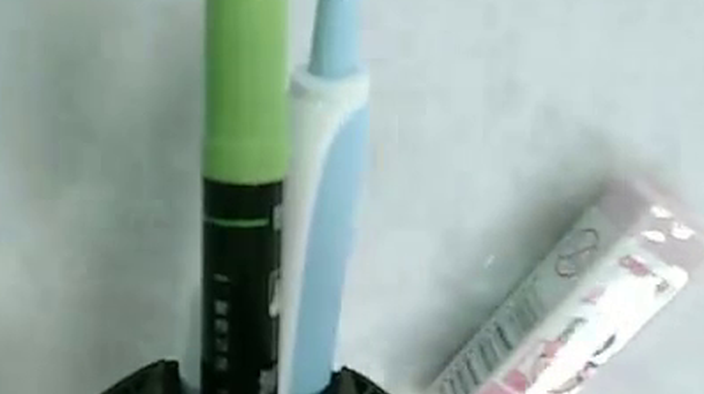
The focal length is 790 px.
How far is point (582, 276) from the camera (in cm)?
15.5
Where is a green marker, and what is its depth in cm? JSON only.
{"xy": [243, 126], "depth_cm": 11.2}
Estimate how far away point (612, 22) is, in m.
0.147
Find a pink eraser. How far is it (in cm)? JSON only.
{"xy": [566, 327], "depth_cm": 15.6}
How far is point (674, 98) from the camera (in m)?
0.151
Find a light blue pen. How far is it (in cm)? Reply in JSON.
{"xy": [322, 161], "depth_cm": 12.3}
